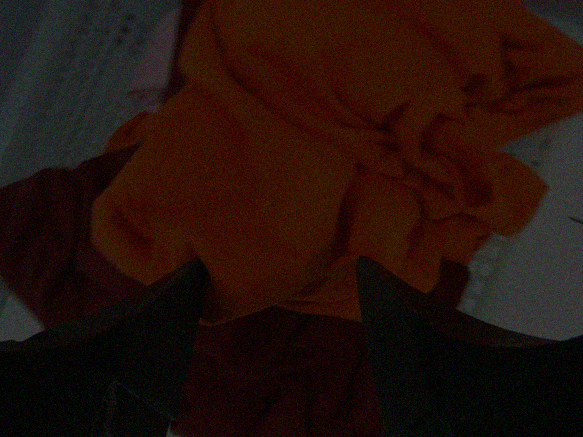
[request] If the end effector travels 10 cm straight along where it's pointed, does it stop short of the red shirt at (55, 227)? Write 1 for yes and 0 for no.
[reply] 0
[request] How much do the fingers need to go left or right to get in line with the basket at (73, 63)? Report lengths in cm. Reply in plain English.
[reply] Probably 16.3 cm to the left.
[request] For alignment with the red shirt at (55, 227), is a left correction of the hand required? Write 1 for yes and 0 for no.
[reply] 1
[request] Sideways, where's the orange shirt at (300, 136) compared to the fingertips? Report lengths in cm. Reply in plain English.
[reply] 0.9 cm to the right or so.
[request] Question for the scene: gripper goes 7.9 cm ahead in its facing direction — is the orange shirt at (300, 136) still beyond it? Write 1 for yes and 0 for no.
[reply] 0
